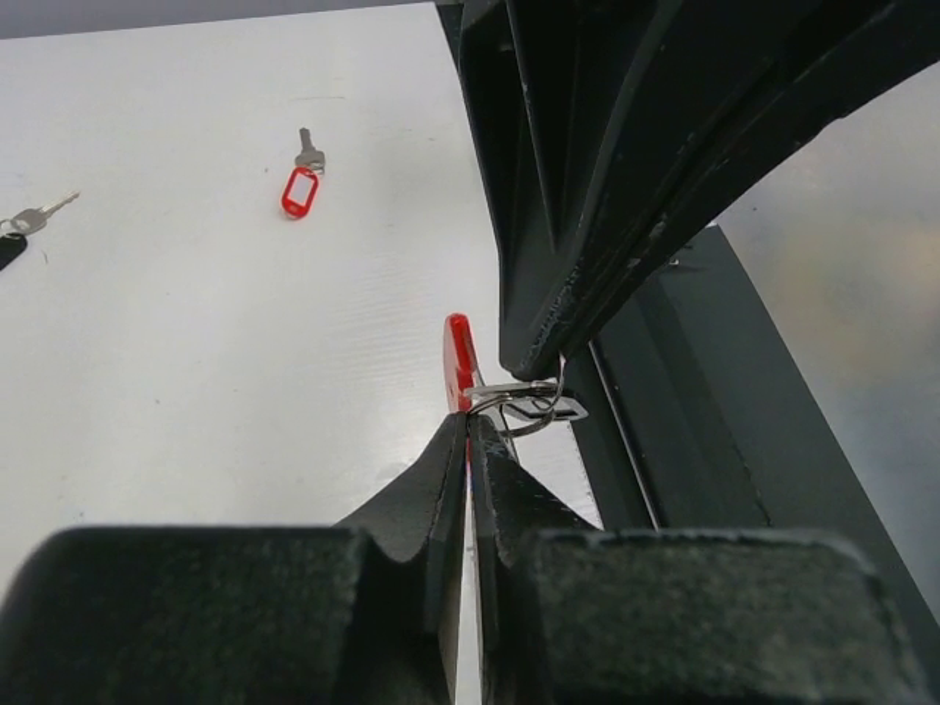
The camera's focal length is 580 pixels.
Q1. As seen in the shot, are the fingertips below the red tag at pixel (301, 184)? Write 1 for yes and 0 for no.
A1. 1

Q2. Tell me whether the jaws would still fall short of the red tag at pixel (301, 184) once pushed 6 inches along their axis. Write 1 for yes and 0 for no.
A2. 1

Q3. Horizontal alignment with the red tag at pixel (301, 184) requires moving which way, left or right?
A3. Left

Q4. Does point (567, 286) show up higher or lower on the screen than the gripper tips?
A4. Higher

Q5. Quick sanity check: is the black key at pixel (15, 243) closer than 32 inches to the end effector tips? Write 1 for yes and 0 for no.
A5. 1

